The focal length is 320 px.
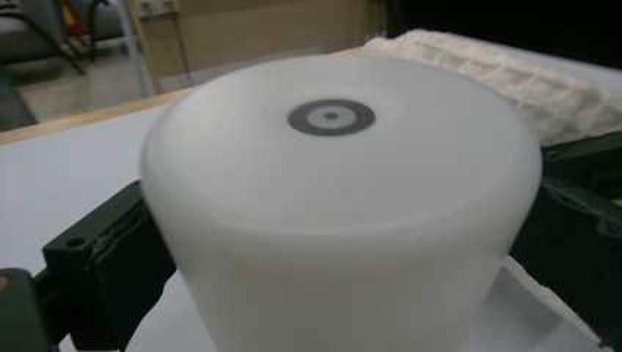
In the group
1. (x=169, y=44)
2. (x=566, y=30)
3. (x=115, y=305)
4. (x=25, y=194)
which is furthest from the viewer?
(x=169, y=44)

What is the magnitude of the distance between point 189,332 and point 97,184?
0.553 ft

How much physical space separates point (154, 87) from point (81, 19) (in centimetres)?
244.8

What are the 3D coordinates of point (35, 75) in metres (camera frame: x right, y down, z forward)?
(-2.370, -0.868, 2.724)

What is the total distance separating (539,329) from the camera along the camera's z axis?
149 mm

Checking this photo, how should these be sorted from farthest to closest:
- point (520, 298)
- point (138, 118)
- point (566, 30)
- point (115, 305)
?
1. point (566, 30)
2. point (138, 118)
3. point (520, 298)
4. point (115, 305)

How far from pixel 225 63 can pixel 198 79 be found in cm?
15.3

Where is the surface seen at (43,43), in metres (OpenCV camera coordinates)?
(-2.142, -1.065, 2.530)

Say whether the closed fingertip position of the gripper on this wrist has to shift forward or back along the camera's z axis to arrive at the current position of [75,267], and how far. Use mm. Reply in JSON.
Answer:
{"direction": "back", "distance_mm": 55}

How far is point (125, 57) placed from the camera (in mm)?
2993

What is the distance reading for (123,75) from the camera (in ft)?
8.51

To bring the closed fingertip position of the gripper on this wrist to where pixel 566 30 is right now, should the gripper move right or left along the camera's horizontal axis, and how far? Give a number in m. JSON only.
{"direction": "right", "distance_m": 0.607}

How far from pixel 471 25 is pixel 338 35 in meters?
0.89

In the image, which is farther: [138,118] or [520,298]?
[138,118]

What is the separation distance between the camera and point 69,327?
0.213 ft

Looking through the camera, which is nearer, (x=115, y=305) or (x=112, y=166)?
(x=115, y=305)

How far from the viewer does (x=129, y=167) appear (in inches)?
10.83

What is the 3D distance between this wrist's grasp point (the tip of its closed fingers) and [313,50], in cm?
178.3

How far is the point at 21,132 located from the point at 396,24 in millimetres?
1363

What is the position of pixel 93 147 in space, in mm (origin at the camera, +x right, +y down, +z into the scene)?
(-211, -28, 306)

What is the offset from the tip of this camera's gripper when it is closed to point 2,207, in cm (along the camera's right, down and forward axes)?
(-24.7, 1.7, 12.9)

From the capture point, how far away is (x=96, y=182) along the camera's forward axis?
26.2 centimetres

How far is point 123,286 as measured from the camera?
0.07 metres

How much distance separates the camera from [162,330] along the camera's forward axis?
6.26 inches

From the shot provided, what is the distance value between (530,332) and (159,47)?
5.400ft

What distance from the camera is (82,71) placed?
275.4 cm
